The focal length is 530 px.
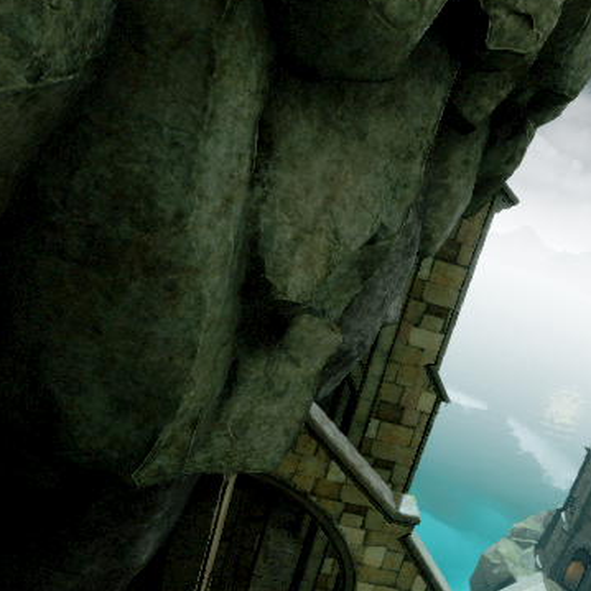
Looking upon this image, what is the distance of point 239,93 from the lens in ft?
14.5

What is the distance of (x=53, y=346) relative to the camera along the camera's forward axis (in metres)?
5.16

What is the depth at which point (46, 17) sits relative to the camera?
3187 millimetres

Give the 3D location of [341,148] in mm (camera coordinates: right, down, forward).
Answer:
(488, -1423, 5334)

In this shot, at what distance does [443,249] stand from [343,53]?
1128cm

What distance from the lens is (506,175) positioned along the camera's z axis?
8858 millimetres

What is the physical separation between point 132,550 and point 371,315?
4682 millimetres

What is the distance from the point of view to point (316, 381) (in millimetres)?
6518

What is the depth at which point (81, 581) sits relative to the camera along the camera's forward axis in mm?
7387

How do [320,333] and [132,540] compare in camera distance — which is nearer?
[320,333]

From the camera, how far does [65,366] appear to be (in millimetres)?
5297

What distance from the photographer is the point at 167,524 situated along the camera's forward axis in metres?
7.62

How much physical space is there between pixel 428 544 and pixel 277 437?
48.9 meters

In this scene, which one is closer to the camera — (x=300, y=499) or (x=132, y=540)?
(x=132, y=540)

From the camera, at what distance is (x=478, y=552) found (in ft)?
158

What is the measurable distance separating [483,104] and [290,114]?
129 inches

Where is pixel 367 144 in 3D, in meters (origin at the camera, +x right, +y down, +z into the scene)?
(0.77, -1.53, 5.49)

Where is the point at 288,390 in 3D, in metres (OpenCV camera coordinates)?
(-0.05, 1.16, 6.31)

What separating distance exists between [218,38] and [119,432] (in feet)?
12.3

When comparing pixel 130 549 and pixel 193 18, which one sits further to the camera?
pixel 130 549

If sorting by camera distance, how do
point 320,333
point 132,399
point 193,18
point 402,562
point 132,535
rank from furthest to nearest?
1. point 402,562
2. point 132,535
3. point 320,333
4. point 132,399
5. point 193,18

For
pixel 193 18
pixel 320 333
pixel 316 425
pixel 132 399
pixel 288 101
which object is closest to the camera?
pixel 193 18

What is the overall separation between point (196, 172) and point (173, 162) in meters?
0.18
